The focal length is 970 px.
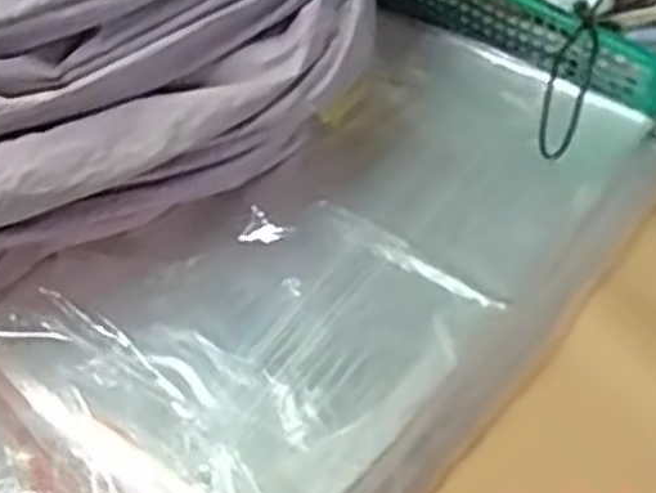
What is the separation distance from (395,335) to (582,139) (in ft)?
0.74

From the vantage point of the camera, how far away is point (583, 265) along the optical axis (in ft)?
2.06

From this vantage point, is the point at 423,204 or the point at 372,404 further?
the point at 423,204

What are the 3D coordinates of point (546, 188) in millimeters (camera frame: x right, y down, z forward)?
(142, -38, 664)

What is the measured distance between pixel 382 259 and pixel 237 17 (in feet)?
0.56

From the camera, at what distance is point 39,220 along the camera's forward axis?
510 millimetres

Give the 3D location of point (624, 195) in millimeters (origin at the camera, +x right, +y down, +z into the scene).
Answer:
(193, -34, 673)

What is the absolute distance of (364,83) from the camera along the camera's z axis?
732 mm

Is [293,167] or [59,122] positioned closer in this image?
[59,122]

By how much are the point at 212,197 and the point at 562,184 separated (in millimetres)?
234

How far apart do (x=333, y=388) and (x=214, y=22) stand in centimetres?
22.1

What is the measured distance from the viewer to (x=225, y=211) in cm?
61.2

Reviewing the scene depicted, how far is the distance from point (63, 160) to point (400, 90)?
0.959ft

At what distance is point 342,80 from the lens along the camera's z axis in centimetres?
59.5

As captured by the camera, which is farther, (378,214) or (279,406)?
(378,214)

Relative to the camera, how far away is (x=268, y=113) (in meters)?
0.57

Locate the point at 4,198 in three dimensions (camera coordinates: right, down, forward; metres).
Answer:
(-0.164, -0.024, 0.476)

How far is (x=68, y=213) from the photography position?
521mm

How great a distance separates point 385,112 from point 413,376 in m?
0.24

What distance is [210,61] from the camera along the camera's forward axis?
564mm

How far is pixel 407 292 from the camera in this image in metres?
0.58
